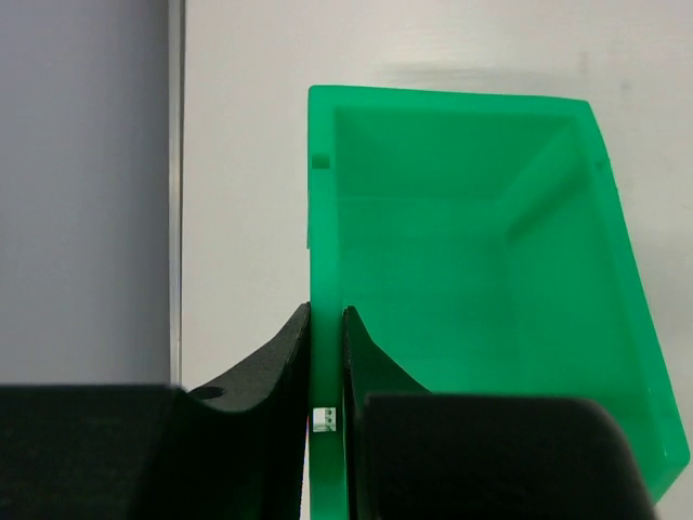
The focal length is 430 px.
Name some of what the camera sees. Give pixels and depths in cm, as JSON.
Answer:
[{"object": "green tray", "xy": [325, 195], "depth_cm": 15.3}]

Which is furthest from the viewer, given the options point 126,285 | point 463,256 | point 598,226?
point 126,285

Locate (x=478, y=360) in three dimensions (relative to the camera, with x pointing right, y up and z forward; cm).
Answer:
(6.5, -4.8, 20.8)

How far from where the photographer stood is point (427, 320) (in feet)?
0.693

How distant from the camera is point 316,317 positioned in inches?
5.34

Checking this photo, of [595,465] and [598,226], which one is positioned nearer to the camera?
[595,465]

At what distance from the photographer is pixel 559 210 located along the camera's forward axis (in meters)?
0.192

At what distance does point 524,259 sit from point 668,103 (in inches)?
5.20

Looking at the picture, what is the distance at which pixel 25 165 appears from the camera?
0.843 ft

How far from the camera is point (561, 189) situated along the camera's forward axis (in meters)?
0.190

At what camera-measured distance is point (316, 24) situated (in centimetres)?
29.0

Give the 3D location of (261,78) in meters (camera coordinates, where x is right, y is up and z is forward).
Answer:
(-0.060, 0.133, 0.304)

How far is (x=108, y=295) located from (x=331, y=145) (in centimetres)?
25.0

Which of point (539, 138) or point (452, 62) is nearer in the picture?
point (539, 138)

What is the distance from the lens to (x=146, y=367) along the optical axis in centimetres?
36.9

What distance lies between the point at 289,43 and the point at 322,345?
0.245 meters

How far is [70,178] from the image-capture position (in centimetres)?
28.6

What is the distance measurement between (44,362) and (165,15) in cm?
28.5
